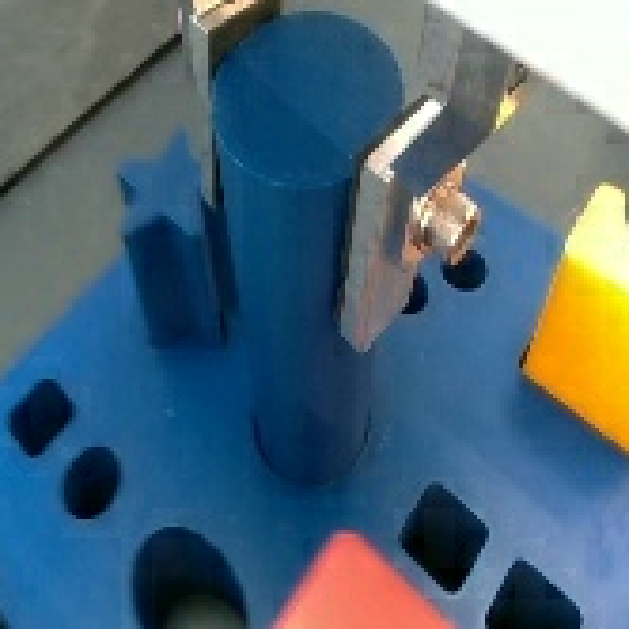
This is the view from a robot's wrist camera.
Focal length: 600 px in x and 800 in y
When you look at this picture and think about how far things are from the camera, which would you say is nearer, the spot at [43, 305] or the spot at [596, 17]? The spot at [596, 17]
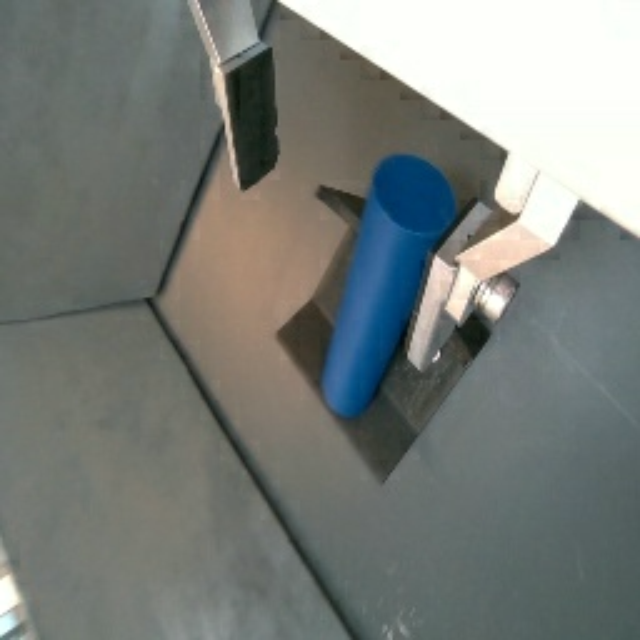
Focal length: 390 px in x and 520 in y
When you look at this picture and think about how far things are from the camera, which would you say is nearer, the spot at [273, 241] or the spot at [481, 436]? The spot at [481, 436]
